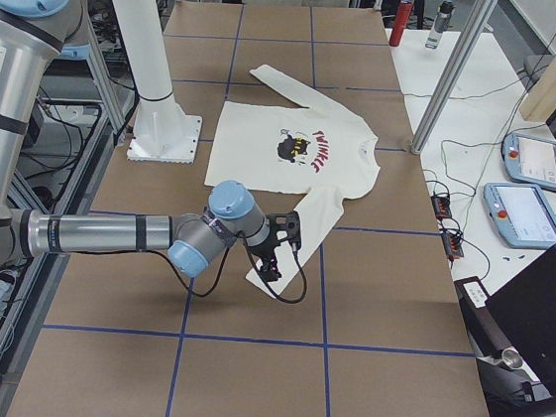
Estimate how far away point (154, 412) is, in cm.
91.1
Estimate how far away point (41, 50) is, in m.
0.54
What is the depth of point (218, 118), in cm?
156.1
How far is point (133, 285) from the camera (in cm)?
111.2
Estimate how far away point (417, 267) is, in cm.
115.1
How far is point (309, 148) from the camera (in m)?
1.46
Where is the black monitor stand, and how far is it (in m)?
(518, 341), 0.945 m
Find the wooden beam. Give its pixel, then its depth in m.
(547, 94), 1.613 m
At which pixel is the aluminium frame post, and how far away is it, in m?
(479, 19), 1.018 m
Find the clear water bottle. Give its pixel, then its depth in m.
(440, 24), 1.996 m
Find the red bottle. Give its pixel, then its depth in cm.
(401, 19), 197.6 cm
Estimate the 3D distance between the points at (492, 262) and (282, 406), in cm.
90.2
